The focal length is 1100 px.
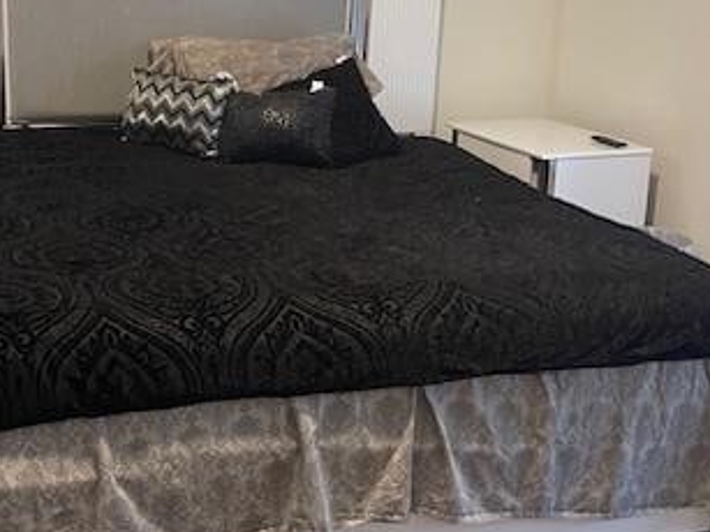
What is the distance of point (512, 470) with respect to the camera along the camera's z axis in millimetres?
2373

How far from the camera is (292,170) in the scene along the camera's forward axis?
3261mm

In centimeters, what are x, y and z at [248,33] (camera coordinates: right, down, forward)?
(-39, -85, 393)

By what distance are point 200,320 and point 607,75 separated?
8.54 feet

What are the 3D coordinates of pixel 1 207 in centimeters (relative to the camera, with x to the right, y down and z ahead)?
(-88, -14, 266)

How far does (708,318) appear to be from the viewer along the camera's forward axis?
2.41 m

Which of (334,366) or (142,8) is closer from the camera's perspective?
(334,366)

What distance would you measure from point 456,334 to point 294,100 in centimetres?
133

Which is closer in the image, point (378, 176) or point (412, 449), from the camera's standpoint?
point (412, 449)

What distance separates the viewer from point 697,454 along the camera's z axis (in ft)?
8.24

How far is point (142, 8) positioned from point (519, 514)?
2.25m

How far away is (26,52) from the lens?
12.1ft

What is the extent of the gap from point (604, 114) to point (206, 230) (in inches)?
85.8

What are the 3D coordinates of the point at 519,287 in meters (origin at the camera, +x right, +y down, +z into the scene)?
(0.34, 0.04, 2.35)

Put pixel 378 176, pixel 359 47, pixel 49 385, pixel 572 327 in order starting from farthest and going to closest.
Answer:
pixel 359 47 > pixel 378 176 > pixel 572 327 > pixel 49 385

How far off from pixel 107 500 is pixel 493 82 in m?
2.91

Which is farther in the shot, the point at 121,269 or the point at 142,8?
the point at 142,8

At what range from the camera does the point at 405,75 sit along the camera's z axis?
13.9 ft

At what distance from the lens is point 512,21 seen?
175 inches

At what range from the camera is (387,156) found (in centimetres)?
351

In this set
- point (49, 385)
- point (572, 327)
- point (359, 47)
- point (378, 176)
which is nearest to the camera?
point (49, 385)

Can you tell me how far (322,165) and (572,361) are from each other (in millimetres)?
1227

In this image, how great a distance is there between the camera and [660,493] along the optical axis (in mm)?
2513
